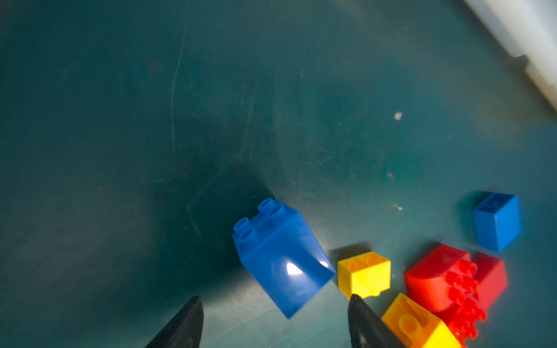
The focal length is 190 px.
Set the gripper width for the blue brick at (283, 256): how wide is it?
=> 3.1 cm
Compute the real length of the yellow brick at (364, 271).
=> 3.5 cm
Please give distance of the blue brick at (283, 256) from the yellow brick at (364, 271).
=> 6.9 cm
